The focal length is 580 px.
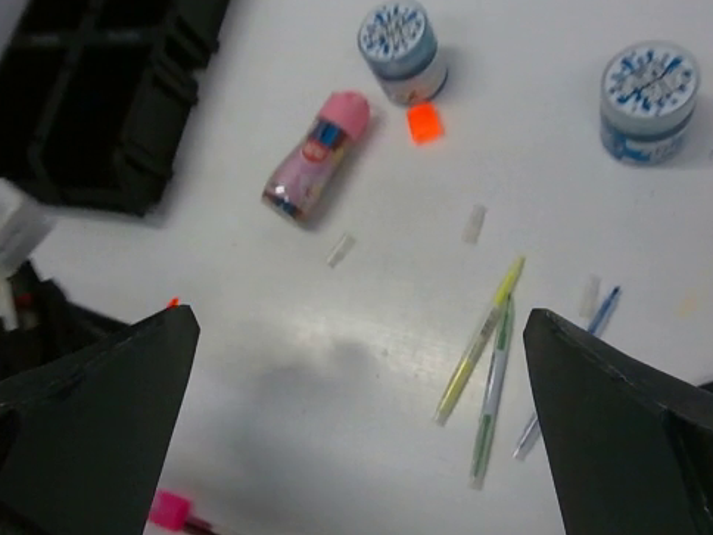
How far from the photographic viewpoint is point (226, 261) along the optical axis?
0.564m

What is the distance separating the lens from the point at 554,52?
496mm

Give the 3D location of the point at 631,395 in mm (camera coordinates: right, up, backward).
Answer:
(42, -20, -87)

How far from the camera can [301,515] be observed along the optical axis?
464mm

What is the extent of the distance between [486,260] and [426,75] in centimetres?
17.2

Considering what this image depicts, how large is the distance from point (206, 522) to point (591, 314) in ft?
1.165

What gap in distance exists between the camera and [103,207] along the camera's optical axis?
0.612 meters

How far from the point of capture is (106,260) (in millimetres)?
624

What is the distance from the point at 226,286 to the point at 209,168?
0.135 metres

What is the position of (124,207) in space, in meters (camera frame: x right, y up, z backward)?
(-0.235, 0.062, -0.594)

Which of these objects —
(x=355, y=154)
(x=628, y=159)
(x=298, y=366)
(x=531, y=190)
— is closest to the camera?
(x=628, y=159)

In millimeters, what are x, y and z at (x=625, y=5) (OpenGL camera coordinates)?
(234, 228, -483)

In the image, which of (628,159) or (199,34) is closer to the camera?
(628,159)

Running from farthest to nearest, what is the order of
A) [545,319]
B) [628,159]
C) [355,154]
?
[355,154] > [628,159] > [545,319]

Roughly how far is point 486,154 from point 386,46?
125mm

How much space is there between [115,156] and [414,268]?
304 millimetres

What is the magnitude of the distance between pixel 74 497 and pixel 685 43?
526 mm

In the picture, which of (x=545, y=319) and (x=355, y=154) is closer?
(x=545, y=319)

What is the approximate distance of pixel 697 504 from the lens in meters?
0.067

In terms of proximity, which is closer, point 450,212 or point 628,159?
point 628,159

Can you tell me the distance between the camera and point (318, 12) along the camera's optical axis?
24.21 inches

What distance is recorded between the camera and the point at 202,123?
2.067 ft

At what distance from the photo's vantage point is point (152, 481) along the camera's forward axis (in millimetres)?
128
